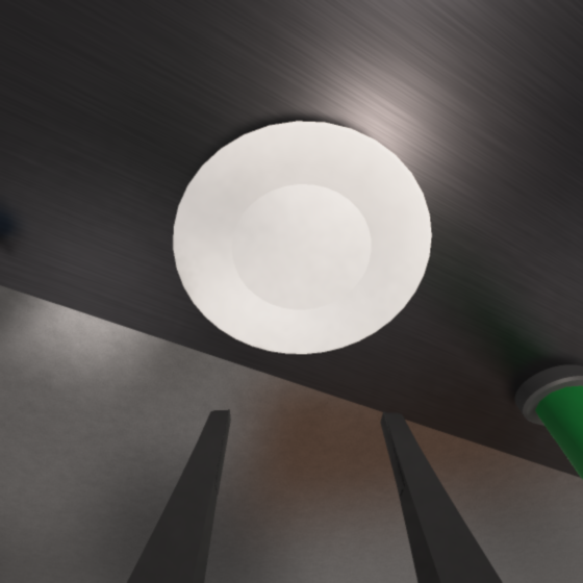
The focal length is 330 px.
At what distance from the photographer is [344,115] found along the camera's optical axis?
240mm

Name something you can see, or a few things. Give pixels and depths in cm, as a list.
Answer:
- plate (302, 237): 28.9 cm

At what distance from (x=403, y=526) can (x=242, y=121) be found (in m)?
2.764

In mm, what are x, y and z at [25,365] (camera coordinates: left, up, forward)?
(1098, -307, 1374)

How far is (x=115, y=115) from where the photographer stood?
239 mm

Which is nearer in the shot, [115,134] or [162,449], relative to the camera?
[115,134]

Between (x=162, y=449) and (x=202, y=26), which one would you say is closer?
(x=202, y=26)

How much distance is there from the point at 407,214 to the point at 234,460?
6.053 ft

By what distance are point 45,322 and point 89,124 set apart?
1.293 metres

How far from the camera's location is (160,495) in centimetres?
198.4

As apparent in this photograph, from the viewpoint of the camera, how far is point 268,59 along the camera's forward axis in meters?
0.222

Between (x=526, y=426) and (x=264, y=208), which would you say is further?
(x=526, y=426)

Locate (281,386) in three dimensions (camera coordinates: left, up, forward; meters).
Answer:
(0.043, -0.419, 1.463)

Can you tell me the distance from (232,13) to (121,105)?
98 millimetres

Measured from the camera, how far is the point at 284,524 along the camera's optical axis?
2220 mm

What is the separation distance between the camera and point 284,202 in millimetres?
272

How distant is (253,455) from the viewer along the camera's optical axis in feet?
5.775

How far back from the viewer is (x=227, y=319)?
12.73 inches
